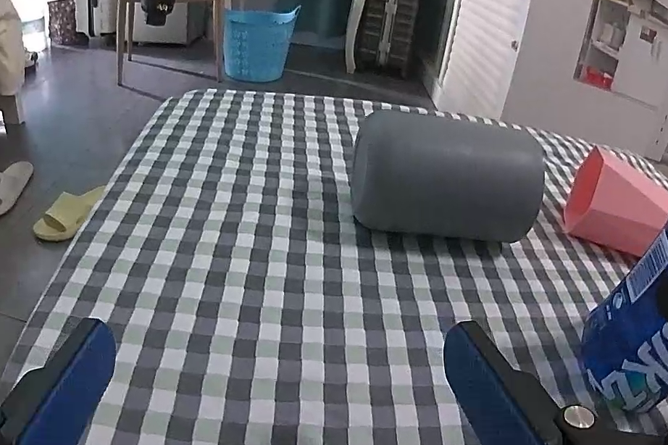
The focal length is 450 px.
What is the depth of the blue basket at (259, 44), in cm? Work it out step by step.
Real span ≈ 30.4 cm
Edge pixels: (222, 45), (290, 45)
Span in the image = 290 - 222 = 68 px
Distance = focal length × real span / span in the image = 450 × 30.4 / 68 = 201.2 cm
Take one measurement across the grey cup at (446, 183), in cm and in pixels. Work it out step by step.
Real span ≈ 6.6 cm
Edge pixels: (440, 238), (454, 117)
Span in the image = √((454 - 440)² + (238 - 117)²) = 122 px
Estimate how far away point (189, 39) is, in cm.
237.8
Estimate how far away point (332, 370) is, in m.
0.172
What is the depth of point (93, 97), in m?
1.720
